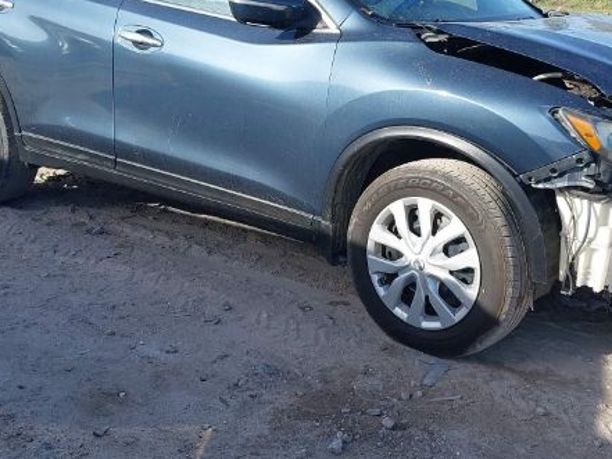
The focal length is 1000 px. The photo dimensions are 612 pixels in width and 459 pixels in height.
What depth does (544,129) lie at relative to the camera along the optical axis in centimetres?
373

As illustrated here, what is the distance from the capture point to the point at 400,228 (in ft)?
13.4

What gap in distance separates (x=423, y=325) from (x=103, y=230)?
2.23 meters

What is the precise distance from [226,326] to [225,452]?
1.06 metres

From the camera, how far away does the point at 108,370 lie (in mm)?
4042

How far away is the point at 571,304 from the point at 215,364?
1560 mm

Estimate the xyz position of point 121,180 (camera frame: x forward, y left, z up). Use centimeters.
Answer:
(517, 94, 25)

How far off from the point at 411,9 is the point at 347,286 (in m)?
1.38

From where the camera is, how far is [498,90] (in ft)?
12.6

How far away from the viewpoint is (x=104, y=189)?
20.8ft

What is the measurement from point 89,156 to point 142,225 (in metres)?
0.64

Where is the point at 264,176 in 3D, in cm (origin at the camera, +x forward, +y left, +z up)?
(451, 19, 24)

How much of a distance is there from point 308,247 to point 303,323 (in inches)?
38.1

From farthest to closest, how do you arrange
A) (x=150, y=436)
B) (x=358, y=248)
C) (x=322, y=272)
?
(x=322, y=272), (x=358, y=248), (x=150, y=436)

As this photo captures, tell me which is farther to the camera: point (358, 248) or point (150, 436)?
point (358, 248)

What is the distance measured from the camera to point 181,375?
4016 mm

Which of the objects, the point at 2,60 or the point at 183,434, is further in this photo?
the point at 2,60

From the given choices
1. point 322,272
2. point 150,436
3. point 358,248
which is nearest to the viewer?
point 150,436

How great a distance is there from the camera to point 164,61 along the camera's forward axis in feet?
15.5

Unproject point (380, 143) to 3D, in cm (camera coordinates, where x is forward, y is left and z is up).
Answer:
(414, -31, 36)

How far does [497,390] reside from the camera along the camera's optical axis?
3934mm

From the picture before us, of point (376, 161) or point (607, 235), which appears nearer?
point (607, 235)

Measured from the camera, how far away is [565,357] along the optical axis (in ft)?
13.9
